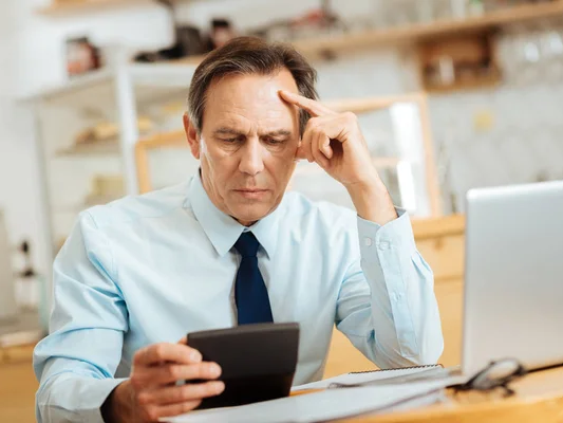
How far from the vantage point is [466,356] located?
2.52 feet

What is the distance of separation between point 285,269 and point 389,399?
65cm

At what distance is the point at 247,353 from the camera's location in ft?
2.58

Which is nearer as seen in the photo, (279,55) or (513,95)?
(279,55)

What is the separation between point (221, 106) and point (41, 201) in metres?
2.70

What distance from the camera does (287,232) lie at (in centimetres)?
141

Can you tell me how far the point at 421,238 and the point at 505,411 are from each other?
1.45 m

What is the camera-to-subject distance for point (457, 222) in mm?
2115

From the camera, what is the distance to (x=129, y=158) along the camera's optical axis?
297 centimetres

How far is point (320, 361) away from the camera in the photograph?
1.36 m

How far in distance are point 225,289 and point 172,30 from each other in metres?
3.02

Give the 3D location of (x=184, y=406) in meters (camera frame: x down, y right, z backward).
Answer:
(0.22, -0.11, -0.81)

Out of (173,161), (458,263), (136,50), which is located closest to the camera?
(458,263)

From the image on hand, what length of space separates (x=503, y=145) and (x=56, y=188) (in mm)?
2303

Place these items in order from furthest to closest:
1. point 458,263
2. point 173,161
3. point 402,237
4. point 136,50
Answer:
point 136,50 > point 173,161 > point 458,263 > point 402,237

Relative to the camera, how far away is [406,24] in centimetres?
354

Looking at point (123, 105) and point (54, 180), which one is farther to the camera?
point (54, 180)

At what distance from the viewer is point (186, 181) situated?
149cm

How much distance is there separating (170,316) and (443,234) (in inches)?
42.8

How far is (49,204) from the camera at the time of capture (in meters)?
3.66

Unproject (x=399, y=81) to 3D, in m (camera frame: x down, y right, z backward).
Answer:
(-0.69, 0.64, -3.81)

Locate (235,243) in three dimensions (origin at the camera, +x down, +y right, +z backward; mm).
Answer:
(60, -87, -1327)

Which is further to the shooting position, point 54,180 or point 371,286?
point 54,180
